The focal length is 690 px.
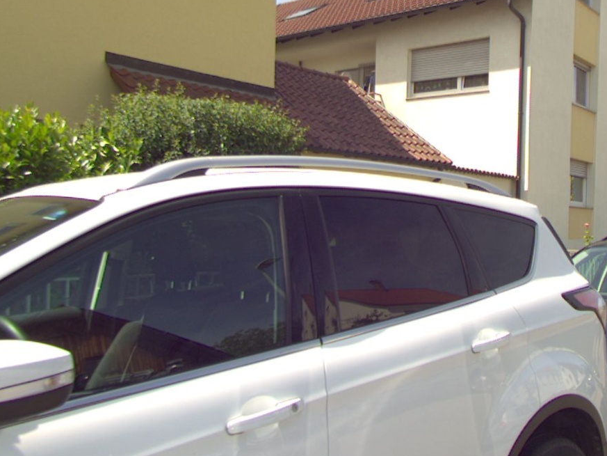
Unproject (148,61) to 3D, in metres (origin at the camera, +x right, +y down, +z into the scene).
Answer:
(-2.36, -2.44, 10.68)

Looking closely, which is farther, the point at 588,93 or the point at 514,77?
the point at 588,93

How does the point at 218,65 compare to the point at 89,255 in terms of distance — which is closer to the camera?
the point at 89,255

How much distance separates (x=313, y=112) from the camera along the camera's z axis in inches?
495

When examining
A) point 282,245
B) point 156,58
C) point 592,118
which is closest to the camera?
point 282,245

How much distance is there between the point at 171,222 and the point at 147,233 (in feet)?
0.37

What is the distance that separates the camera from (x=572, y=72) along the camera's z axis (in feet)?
58.3

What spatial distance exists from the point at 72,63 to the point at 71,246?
9096 millimetres

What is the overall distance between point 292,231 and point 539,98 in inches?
617

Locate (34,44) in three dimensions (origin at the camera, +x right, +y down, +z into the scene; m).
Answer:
(-3.64, -2.39, 9.56)

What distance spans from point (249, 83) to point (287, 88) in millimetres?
1301

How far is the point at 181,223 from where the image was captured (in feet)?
5.94

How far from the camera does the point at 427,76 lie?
18.2m

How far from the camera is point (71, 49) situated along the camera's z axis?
32.5 feet

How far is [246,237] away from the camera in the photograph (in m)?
2.02

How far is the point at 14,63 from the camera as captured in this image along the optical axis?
30.8ft

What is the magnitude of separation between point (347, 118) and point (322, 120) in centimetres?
102

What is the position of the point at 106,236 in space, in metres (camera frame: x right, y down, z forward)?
(-0.45, 0.02, 1.63)

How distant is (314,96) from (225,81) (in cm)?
231

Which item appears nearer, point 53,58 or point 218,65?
point 53,58

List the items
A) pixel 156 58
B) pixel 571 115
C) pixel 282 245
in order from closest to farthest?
pixel 282 245 < pixel 156 58 < pixel 571 115

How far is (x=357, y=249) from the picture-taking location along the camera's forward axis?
2186mm

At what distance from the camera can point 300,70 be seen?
14.4m
